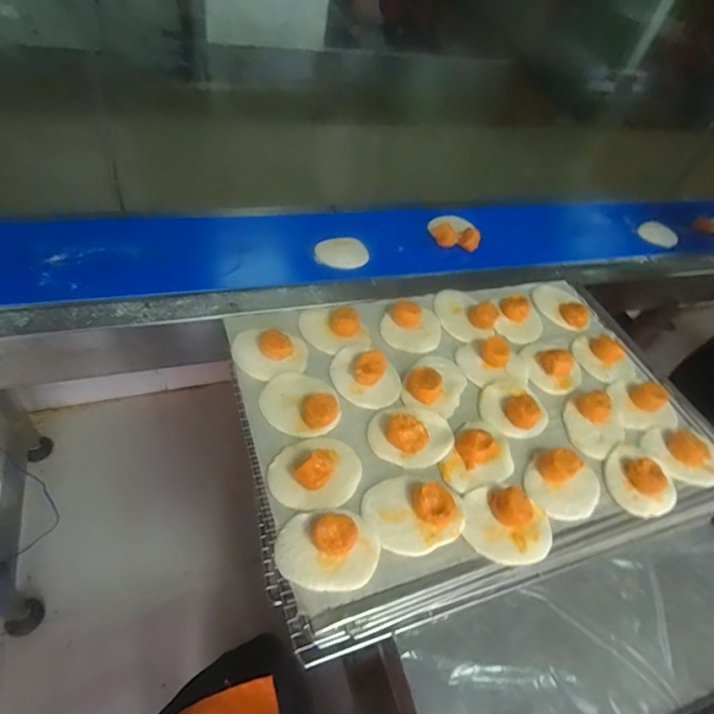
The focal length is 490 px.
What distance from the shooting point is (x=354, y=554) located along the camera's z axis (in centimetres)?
48.6

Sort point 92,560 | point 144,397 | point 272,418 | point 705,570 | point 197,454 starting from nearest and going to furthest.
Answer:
point 272,418, point 705,570, point 92,560, point 197,454, point 144,397

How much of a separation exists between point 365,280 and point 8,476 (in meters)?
1.025

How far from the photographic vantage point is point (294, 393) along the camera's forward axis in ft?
1.990

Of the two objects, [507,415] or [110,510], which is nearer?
[507,415]

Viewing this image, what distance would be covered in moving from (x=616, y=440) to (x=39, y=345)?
2.584ft

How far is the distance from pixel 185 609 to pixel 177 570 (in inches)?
3.69

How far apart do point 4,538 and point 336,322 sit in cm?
98.5

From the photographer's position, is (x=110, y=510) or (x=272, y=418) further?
(x=110, y=510)

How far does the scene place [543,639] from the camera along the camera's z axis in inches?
22.11

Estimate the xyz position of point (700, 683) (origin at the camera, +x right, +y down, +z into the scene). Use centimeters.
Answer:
(39.8, 37.8, 56.2)

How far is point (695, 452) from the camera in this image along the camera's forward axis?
24.97 inches

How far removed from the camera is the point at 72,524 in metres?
1.266

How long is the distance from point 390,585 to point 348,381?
0.818 ft

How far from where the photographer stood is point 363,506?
526 millimetres

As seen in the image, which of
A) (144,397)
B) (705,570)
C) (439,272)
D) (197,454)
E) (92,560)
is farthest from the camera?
(144,397)

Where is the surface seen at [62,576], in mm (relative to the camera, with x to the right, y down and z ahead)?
(-728, 542, 1201)

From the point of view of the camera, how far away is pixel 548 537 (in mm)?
538

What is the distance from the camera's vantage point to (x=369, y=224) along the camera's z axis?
963 millimetres

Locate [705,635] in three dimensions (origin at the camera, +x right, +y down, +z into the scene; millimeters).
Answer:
(429, 341, 596)

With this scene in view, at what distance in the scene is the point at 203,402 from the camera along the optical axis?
1.545m

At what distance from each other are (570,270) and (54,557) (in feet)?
4.555
